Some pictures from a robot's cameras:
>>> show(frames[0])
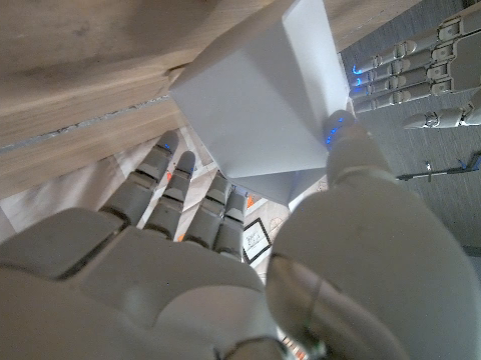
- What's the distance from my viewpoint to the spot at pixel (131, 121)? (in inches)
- I'd estimate 12.6 inches.
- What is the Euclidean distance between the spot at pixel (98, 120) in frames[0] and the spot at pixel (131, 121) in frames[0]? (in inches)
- Around 2.8 inches, point to point.
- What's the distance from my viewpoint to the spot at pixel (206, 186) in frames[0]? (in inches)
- Depth: 23.6 inches.
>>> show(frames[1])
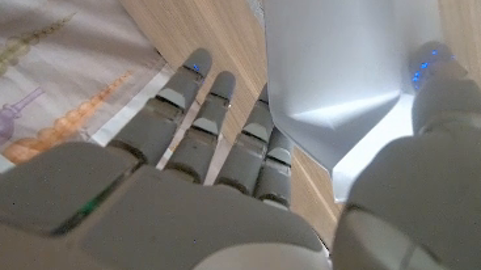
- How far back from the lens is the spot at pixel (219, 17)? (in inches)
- The depth is 15.8 inches.
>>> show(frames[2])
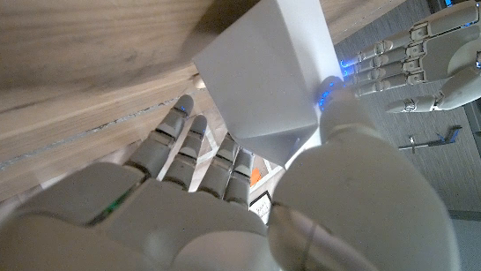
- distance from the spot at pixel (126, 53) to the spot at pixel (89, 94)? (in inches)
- Roughly 2.1 inches in a straight line.
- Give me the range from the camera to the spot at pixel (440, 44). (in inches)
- It's about 11.5 inches away.
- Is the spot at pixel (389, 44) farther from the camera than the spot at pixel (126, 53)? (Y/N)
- Y.
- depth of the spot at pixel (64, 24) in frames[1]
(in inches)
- The depth is 17.6 inches.
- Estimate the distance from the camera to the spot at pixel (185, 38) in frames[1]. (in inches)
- I'd estimate 18.7 inches.
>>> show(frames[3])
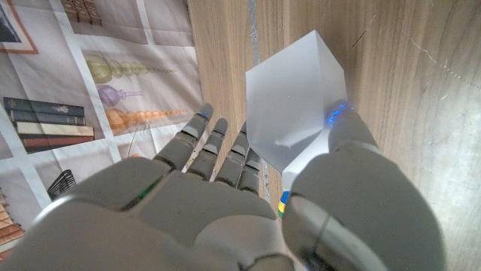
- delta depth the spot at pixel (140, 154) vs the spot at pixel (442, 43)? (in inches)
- By about 11.0 inches.
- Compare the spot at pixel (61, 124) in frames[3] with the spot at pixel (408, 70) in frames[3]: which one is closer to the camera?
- The spot at pixel (408, 70) in frames[3] is nearer.
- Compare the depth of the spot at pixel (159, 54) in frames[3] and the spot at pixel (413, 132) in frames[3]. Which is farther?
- The more distant is the spot at pixel (159, 54) in frames[3].
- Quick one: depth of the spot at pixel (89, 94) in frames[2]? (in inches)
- 6.1 inches or so.
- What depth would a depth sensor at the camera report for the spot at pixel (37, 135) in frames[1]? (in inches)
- That's 16.8 inches.
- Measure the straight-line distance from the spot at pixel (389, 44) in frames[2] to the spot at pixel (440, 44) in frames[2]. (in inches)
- roughly 2.3 inches
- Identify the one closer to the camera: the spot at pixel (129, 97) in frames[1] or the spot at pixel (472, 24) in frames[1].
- It looks like the spot at pixel (472, 24) in frames[1] is nearer.
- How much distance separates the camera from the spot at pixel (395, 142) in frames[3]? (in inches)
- Close to 9.2 inches.
